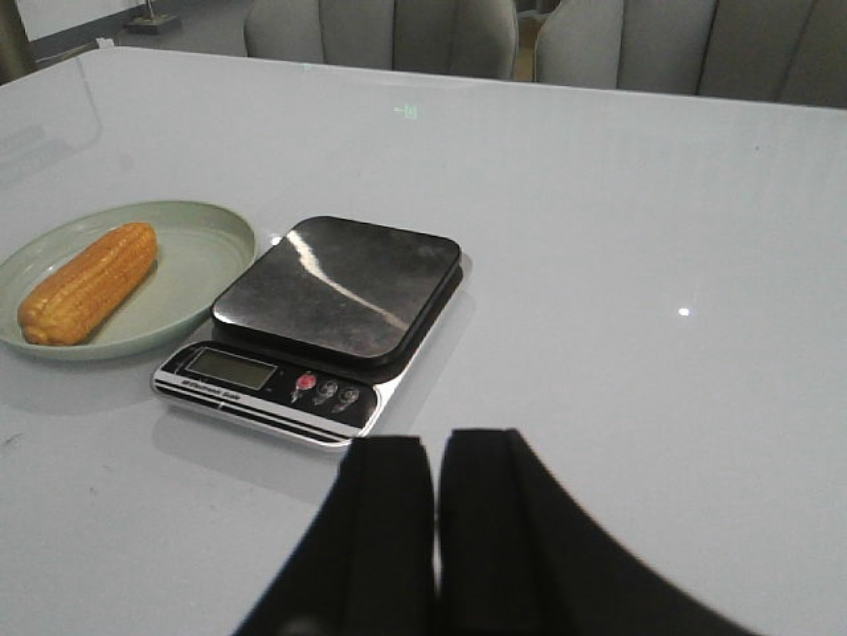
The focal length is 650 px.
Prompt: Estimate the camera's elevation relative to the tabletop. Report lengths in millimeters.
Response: 299 mm

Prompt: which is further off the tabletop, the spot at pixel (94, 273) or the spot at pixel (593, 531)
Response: the spot at pixel (593, 531)

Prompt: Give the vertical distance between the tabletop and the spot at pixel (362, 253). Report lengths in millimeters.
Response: 41 mm

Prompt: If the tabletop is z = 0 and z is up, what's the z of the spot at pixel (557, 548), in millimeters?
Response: 224 mm

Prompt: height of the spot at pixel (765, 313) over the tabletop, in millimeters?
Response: 0 mm

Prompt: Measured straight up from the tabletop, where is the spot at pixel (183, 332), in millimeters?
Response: 19 mm

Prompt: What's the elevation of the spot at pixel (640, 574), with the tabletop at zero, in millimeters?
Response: 225 mm

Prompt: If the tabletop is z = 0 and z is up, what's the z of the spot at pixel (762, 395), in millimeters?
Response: 0 mm

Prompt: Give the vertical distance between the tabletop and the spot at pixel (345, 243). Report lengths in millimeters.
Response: 40 mm

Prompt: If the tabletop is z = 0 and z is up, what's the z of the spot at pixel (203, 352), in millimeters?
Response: 26 mm

